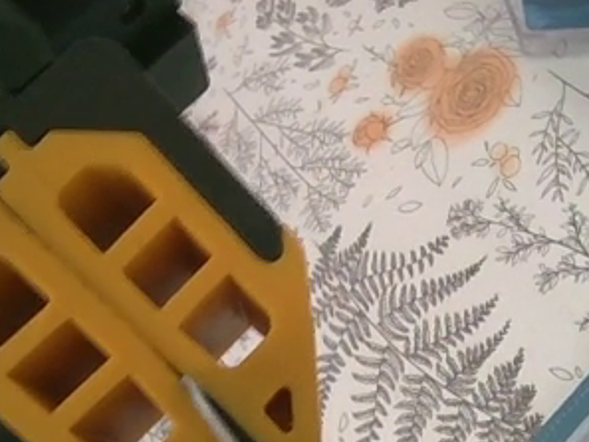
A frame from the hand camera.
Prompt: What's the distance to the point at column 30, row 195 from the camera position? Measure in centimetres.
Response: 10.3 centimeters

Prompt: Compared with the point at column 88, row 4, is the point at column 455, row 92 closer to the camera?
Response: nope

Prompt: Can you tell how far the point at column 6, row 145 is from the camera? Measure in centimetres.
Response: 10.3 centimeters

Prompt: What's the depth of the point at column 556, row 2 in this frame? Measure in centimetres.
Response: 31.2 centimeters

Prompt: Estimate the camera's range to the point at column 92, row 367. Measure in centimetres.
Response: 11.1 centimeters

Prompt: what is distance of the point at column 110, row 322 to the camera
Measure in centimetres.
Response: 10.3 centimeters

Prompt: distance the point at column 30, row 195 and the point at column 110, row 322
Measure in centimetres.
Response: 1.9 centimeters

